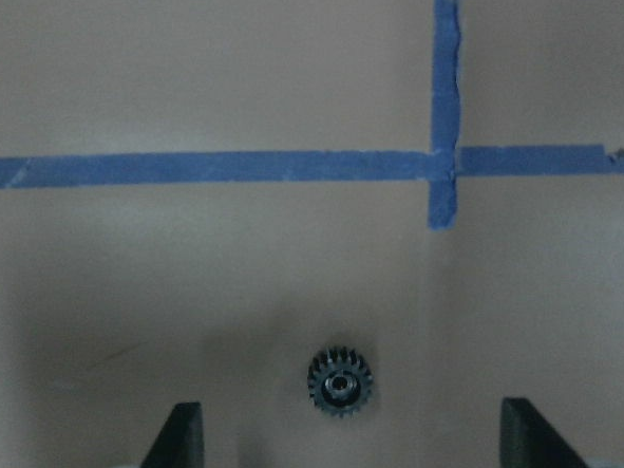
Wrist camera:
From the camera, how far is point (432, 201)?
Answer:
It's 16.6 cm away.
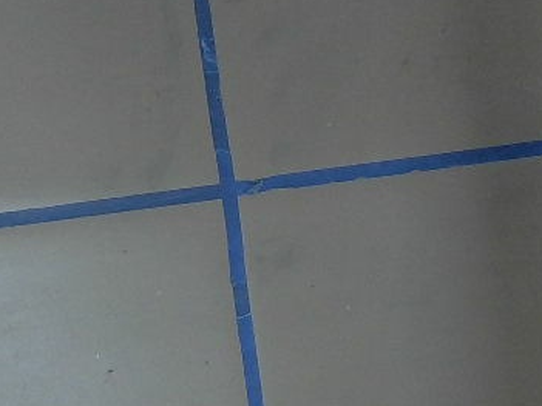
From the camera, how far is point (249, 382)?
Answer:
It's 47.7 cm away.
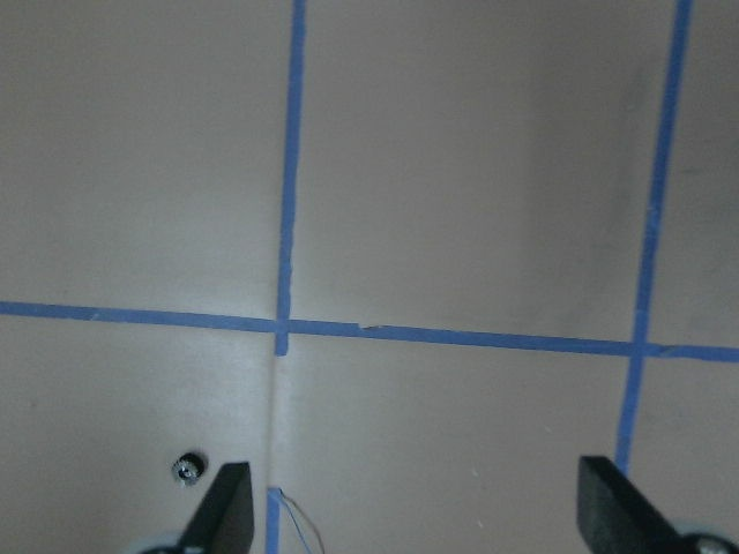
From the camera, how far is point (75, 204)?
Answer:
It's 38.4 cm away.
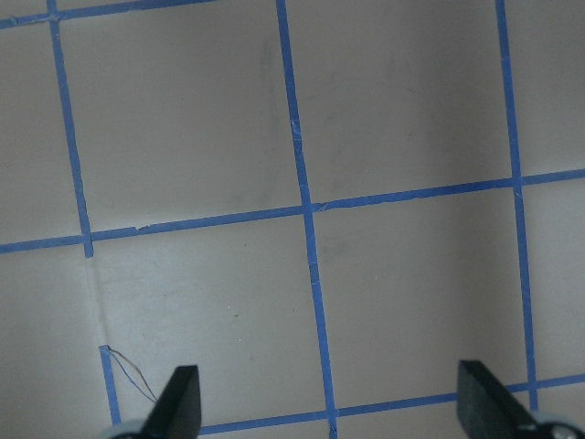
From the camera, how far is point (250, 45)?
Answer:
It's 45.9 cm away.
